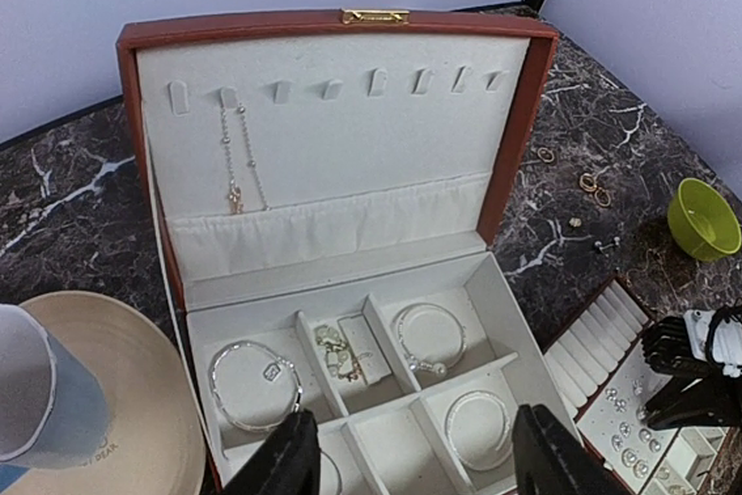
Q: Is the cream plate seen at x=149, y=461 most distant from the right or left edge of the photo?
A: right
Q: To slip past the cream plate seen at x=149, y=461 without contact, should the gripper travel along the right or left part of the frame?
A: right
